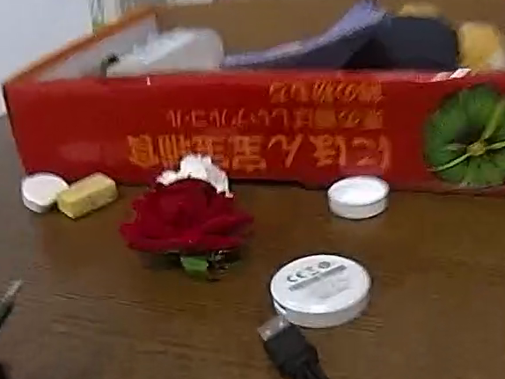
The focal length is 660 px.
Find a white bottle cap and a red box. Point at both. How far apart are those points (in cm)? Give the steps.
White bottle cap: pixel (317, 289), depth ≈ 26.7 cm
Red box: pixel (458, 130), depth ≈ 32.3 cm
Difference across the image ≈ 10.5 cm
Depth difference = 32.3 − 26.7 = 5.6 cm
Straight-line distance = √(difference across the image² + depth difference²) = √(10.5² + 5.6²) = 11.9 cm
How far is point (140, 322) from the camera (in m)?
0.272
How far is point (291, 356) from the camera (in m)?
0.233
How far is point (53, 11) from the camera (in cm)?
89.8
